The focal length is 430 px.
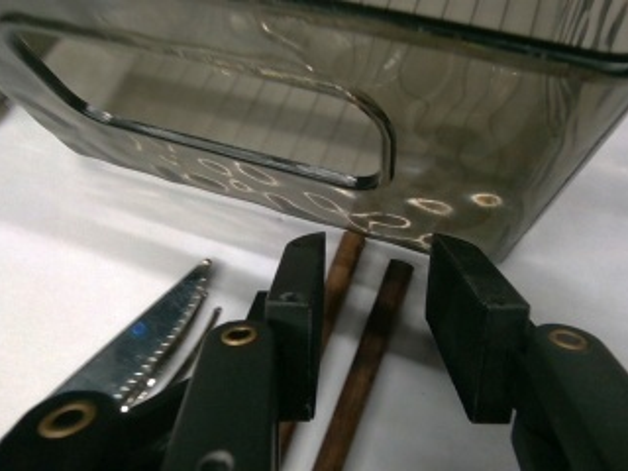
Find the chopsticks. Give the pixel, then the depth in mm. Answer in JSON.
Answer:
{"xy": [364, 344], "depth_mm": 113}

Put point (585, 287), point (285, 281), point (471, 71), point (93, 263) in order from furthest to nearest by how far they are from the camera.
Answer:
point (93, 263) → point (585, 287) → point (285, 281) → point (471, 71)

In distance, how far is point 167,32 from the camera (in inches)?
2.86

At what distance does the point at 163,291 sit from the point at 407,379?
0.244 feet

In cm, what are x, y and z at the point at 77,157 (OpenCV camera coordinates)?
(-8.3, -2.7, 15.4)

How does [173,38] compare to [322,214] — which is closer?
[173,38]

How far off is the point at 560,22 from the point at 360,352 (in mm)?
129

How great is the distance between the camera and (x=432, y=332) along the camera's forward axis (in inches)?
4.16

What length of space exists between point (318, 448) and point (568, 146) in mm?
88

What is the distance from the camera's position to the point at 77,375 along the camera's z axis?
12.0cm

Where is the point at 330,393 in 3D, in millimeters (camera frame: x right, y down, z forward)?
(4, 41, 111)

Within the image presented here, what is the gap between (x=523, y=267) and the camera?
11.4 cm

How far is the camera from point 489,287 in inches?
2.82

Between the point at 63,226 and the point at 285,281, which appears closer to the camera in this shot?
the point at 285,281

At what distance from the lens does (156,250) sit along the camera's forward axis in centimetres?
13.5

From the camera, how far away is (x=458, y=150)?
0.071m

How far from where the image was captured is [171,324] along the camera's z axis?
0.121 metres
